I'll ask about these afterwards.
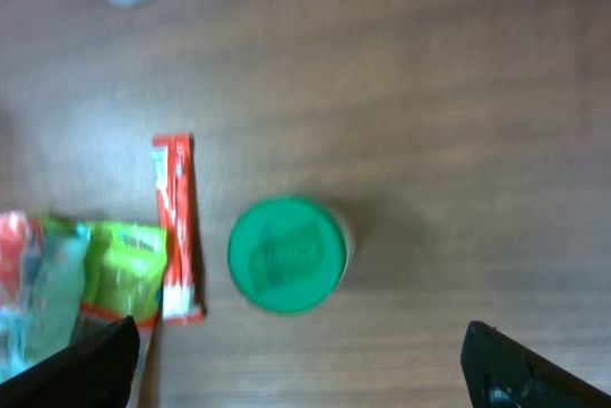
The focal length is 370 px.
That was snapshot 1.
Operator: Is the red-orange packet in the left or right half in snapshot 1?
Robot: Left.
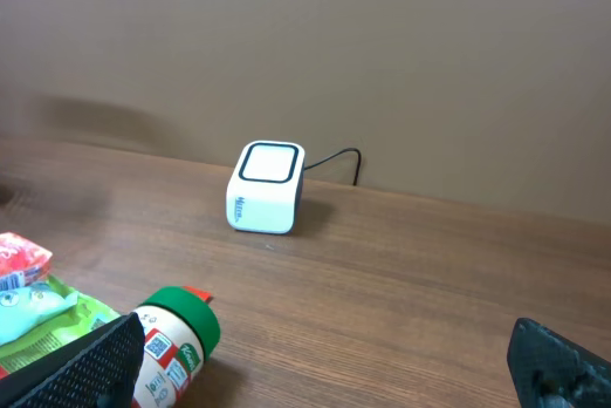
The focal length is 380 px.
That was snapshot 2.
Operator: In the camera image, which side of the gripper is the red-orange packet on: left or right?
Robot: Left.
